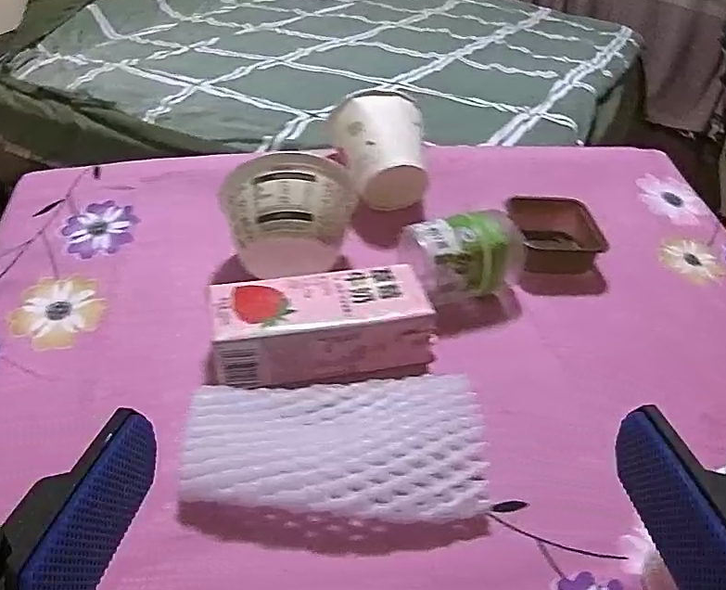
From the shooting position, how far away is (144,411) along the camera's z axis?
296 mm

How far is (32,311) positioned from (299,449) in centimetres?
22.7

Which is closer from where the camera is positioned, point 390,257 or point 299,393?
point 299,393

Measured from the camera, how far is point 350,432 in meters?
0.266

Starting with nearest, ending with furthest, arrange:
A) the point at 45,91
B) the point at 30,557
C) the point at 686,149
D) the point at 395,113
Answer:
the point at 30,557
the point at 395,113
the point at 45,91
the point at 686,149

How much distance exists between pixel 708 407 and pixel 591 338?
92 mm

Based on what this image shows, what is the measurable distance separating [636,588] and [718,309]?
0.805 feet

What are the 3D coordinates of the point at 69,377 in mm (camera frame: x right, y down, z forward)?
(-177, 51, 309)

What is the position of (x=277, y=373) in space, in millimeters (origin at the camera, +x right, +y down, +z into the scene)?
(-46, 43, 307)

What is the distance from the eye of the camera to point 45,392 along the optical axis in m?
0.298

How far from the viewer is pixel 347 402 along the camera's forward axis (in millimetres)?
283

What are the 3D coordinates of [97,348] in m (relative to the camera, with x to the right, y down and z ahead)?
(-0.166, 0.035, 0.330)

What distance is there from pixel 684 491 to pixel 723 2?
10.245ft

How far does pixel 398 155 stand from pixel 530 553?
29.5cm

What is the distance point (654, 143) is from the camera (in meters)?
2.565

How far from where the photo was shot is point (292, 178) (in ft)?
1.136

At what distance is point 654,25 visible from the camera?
7.936 ft

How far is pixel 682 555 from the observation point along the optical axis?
0.079 meters

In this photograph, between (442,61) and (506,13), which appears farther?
(506,13)

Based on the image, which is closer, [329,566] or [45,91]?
[329,566]

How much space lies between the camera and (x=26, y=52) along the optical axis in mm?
1484

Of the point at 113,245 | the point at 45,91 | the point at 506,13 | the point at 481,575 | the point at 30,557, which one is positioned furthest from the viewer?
the point at 506,13

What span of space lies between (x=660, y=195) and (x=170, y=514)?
19.09 inches
